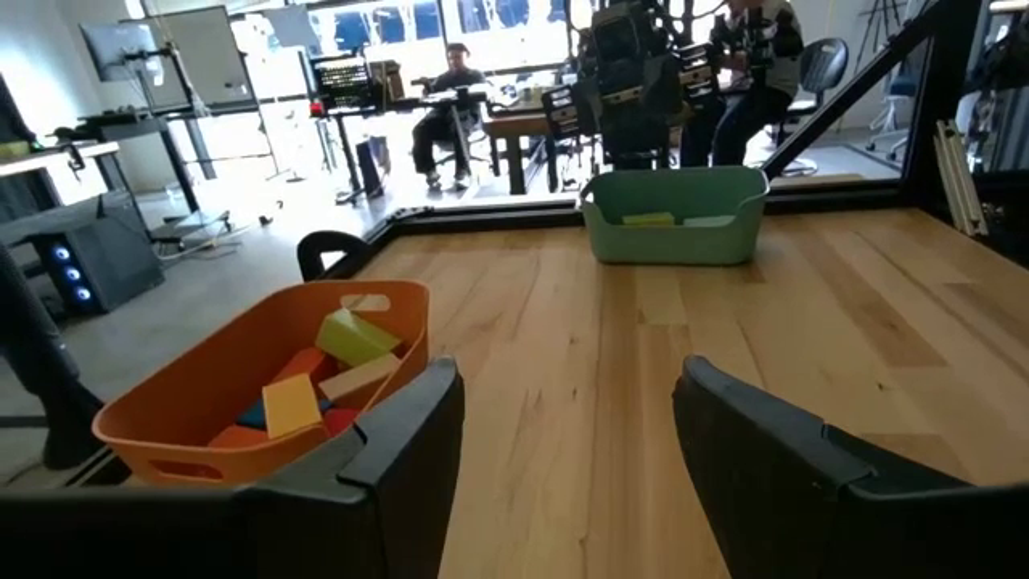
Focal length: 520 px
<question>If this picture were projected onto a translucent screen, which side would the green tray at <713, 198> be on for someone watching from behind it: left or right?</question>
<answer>Left.</answer>
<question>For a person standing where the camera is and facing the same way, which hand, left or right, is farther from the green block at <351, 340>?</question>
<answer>Right.</answer>
